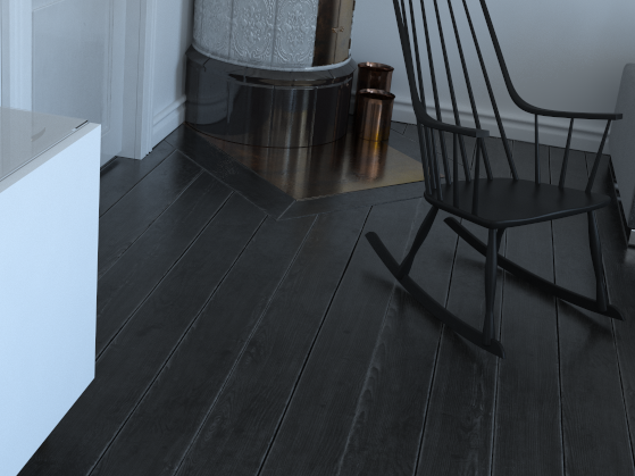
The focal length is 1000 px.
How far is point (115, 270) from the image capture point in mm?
3121

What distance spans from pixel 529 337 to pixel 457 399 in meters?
0.45

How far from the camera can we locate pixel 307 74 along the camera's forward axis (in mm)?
4220

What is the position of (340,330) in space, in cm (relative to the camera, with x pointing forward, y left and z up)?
(291, -7, -26)

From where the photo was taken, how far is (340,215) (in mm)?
3687

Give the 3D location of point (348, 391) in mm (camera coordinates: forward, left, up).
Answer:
(2619, -81, -394)

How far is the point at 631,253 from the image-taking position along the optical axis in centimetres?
361

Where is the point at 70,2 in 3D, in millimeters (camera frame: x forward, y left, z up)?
(3313, 807, 773)

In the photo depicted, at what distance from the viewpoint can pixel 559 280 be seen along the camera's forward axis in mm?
3351

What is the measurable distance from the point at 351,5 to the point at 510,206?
1.73 m

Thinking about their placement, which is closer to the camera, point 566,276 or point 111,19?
point 566,276

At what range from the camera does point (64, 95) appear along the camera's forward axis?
3.40 meters

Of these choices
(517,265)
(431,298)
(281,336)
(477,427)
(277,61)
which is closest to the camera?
(477,427)

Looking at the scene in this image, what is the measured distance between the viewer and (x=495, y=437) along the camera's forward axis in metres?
2.48

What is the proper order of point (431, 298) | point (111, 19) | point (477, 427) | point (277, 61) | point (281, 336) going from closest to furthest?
point (477, 427)
point (281, 336)
point (431, 298)
point (111, 19)
point (277, 61)

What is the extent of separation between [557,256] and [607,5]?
152 cm

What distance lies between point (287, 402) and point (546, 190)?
1.11m

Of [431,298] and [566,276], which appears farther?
[566,276]

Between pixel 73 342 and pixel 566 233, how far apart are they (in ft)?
7.01

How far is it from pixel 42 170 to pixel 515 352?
60.3 inches

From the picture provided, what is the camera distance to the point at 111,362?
2.65 meters

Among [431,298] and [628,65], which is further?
[628,65]

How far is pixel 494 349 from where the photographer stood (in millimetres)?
2791
